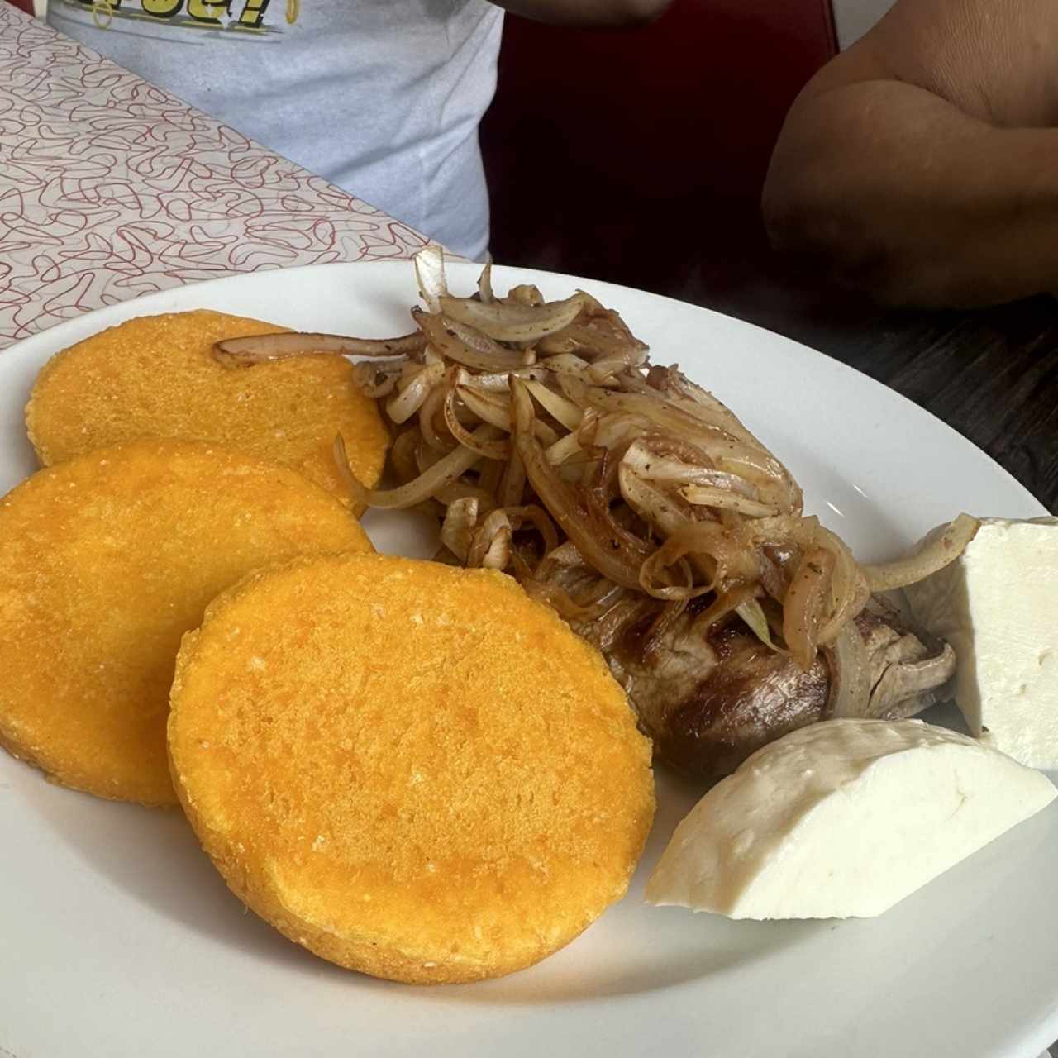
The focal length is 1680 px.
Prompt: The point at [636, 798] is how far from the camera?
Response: Roughly 13.0 inches.

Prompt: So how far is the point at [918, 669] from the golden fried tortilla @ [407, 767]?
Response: Roughly 4.9 inches.

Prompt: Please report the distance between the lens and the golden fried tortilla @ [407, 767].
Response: Roughly 12.3 inches.

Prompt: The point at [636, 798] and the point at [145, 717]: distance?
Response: Roughly 3.8 inches.

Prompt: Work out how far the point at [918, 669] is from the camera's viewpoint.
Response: Roughly 14.7 inches.

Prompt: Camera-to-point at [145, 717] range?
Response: Roughly 12.8 inches.

